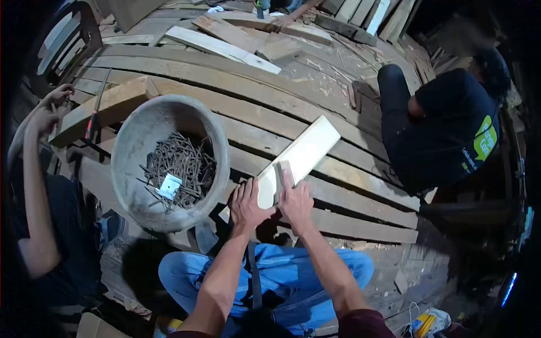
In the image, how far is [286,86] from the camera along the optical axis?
67.2 cm

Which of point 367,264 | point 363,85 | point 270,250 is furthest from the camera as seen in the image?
point 363,85

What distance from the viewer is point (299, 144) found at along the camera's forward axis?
55.2 cm

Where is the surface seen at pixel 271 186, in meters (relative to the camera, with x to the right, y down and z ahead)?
(-0.009, 0.057, 0.513)

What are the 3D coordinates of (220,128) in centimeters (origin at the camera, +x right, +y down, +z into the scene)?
(-10.6, -7.7, 32.2)

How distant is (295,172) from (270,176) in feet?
0.26

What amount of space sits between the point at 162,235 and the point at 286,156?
22.00 inches

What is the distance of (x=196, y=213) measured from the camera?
29.2 centimetres

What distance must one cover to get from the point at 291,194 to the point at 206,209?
242 millimetres

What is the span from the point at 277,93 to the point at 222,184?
42.0 centimetres

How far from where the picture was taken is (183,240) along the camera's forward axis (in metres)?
0.47

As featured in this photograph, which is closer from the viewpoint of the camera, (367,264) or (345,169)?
(367,264)

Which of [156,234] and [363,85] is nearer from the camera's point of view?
[156,234]

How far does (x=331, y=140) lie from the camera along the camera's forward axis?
57.9 cm

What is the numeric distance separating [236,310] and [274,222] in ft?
1.21

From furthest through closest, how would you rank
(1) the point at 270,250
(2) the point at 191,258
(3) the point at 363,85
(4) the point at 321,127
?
(3) the point at 363,85 > (4) the point at 321,127 > (1) the point at 270,250 > (2) the point at 191,258

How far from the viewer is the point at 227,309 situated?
0.23 m

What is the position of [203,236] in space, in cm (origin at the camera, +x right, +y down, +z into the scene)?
(-18.3, 17.8, 39.6)

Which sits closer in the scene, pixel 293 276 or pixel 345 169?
pixel 293 276

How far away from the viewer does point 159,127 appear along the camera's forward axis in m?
0.37

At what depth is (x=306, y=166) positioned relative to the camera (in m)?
0.54

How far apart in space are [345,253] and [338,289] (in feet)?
0.52

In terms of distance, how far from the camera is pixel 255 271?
0.40m
